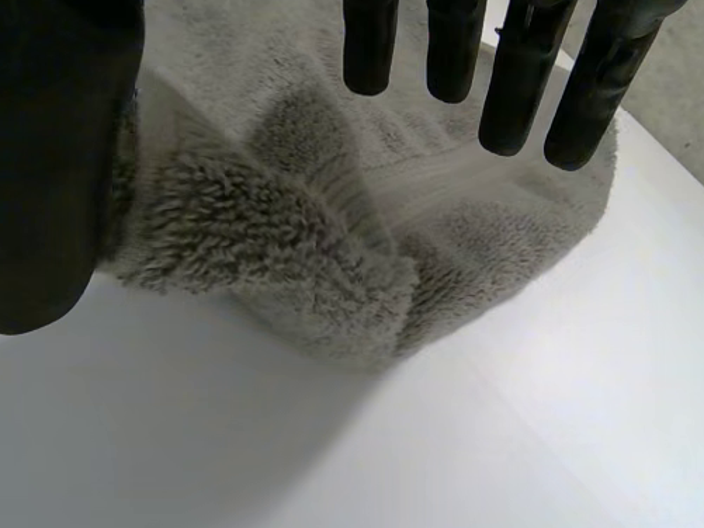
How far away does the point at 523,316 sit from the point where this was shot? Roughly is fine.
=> 24 centimetres
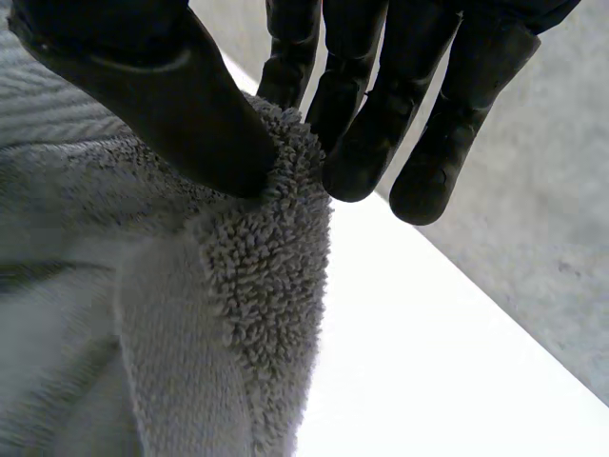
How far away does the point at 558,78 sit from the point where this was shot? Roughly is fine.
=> 49 centimetres
